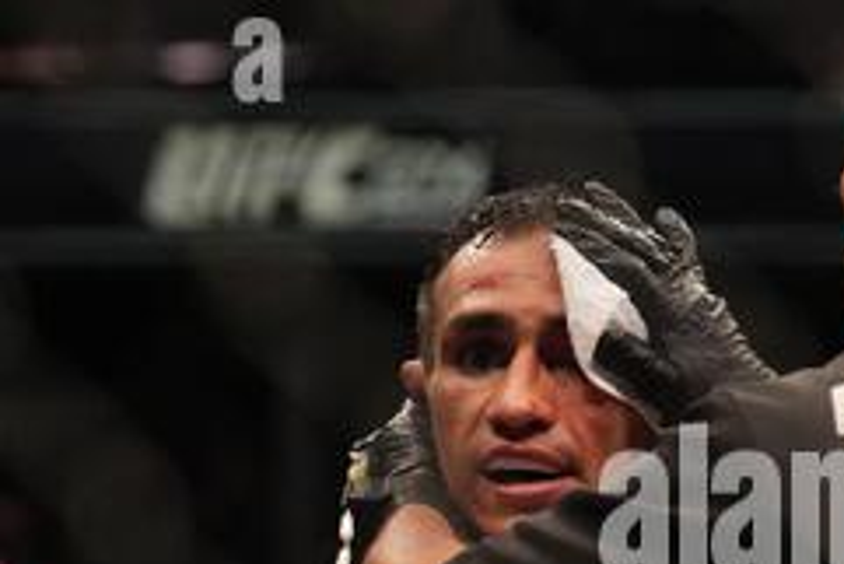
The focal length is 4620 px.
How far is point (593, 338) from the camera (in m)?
3.190
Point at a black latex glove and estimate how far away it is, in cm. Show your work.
Location: (660, 303)
Endpoints: (590, 183), (705, 394)
Size in the image = √((705 − 590)² + (394 − 183)²) = 240 px
True size ≈ 17.1 cm
Depth = focal length × true size ÷ size in the image = 4620 × 17.1 ÷ 240 = 329.2 cm
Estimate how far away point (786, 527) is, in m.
2.873
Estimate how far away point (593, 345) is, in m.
3.187
